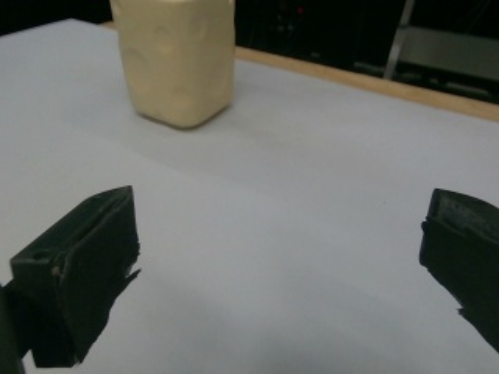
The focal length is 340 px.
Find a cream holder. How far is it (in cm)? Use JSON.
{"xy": [175, 59], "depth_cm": 26.5}
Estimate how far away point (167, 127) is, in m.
0.32
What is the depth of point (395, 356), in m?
0.16
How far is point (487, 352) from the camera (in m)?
0.16
